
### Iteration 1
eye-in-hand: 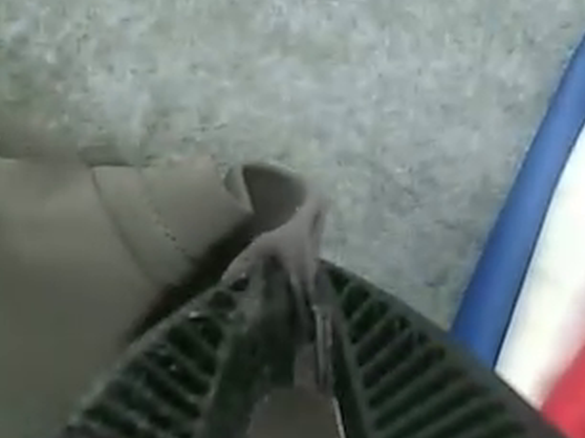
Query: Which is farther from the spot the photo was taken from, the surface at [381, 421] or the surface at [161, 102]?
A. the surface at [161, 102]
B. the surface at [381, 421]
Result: A.

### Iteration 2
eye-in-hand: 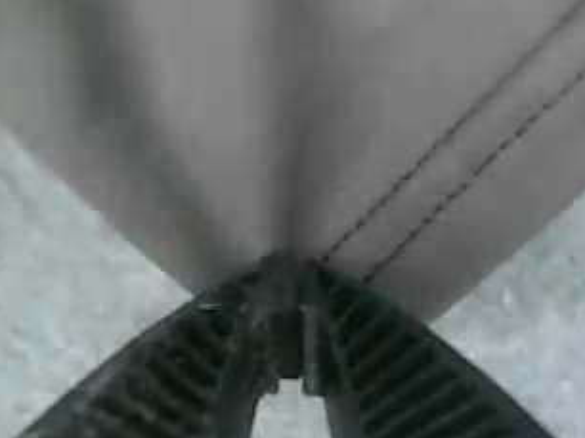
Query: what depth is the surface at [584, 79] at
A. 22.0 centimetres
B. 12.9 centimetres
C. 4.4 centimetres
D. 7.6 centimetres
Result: B.
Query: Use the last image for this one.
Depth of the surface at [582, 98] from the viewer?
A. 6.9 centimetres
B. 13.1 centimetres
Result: B.
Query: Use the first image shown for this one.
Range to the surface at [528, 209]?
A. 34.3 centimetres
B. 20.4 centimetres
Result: B.
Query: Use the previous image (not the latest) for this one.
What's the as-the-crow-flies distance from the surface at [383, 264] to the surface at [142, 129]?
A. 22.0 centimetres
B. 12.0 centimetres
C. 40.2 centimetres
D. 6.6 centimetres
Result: D.
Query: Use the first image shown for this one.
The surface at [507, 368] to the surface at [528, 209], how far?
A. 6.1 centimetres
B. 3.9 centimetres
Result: B.
